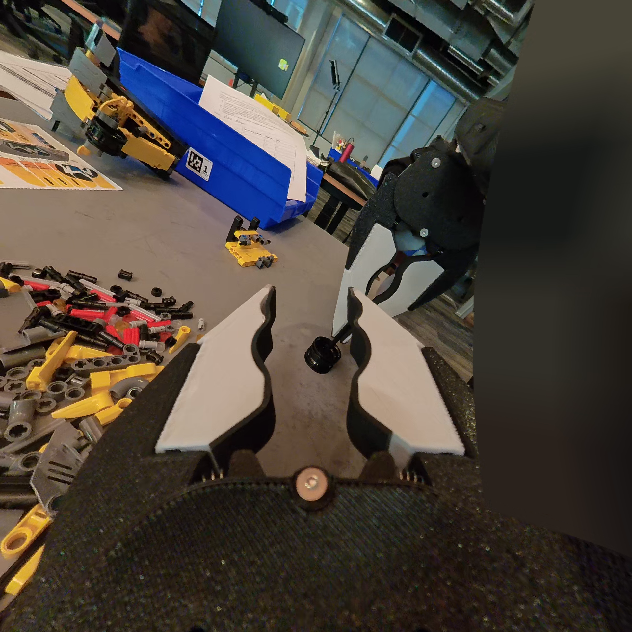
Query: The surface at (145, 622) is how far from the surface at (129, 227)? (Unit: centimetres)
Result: 30.5 centimetres.
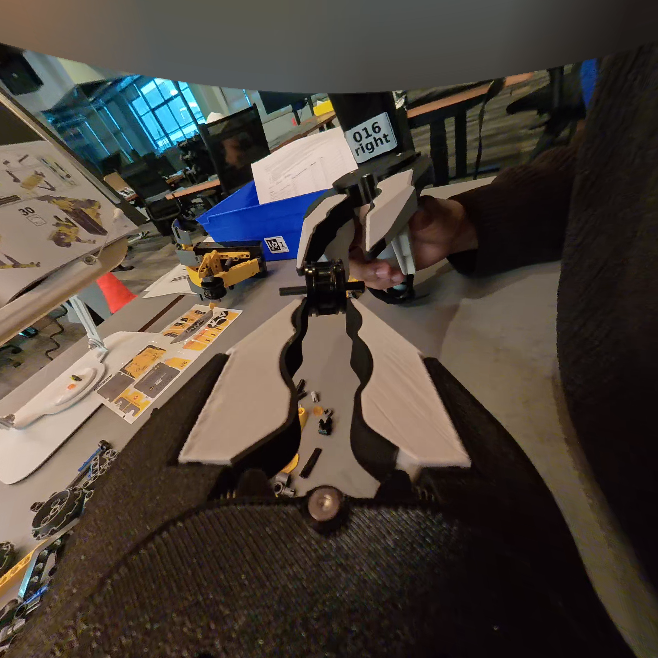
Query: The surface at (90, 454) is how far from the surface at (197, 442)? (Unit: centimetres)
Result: 32.9 centimetres.
